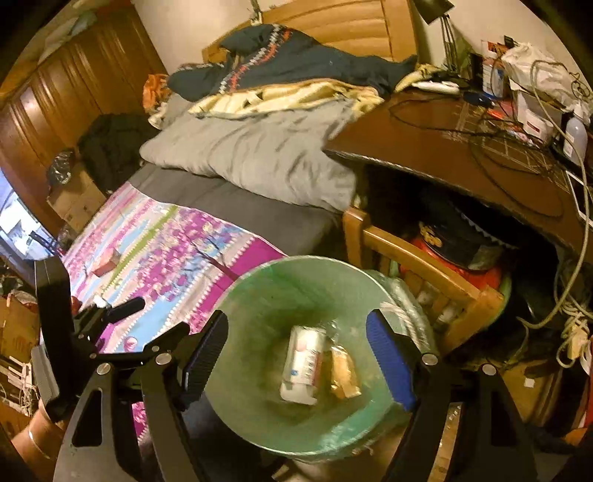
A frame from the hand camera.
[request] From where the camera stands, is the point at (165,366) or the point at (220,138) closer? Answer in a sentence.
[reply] That would be the point at (165,366).
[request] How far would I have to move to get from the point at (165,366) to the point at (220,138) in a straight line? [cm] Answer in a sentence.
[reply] I'd say 70.3 cm.
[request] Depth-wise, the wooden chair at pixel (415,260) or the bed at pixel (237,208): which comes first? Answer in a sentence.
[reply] That would be the wooden chair.
